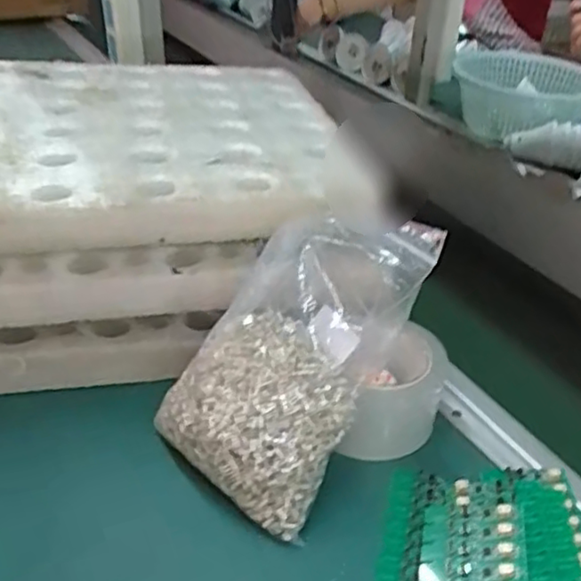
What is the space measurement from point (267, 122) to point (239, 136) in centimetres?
4.4

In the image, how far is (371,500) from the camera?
0.44m

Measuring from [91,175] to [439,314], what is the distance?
34.0cm

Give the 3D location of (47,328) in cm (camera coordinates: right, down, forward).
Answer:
(-18.3, 3.1, 51.3)

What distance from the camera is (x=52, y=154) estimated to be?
0.54 meters

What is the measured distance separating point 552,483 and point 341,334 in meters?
0.19

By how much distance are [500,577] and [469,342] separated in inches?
12.41

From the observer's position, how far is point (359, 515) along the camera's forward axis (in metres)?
0.42

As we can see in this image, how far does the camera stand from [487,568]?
1.195 feet

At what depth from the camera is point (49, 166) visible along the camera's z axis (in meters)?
0.52

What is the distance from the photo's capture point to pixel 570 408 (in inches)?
25.04

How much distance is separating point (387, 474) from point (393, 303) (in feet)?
0.47

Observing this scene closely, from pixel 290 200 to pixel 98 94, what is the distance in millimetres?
295

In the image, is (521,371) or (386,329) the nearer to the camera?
(386,329)

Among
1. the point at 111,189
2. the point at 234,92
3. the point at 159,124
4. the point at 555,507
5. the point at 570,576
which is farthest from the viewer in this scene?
the point at 234,92

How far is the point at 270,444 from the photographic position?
1.311 ft

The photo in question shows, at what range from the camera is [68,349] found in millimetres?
511

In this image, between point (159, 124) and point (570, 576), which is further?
point (159, 124)

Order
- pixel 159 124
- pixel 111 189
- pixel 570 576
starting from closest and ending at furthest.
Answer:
pixel 570 576, pixel 111 189, pixel 159 124

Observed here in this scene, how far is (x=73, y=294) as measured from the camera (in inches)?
18.93

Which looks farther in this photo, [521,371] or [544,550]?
[521,371]

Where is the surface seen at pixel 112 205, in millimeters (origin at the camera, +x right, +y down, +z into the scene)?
(-121, -57, 470)

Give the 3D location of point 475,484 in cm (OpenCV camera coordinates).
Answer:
(12.7, 13.3, 42.7)
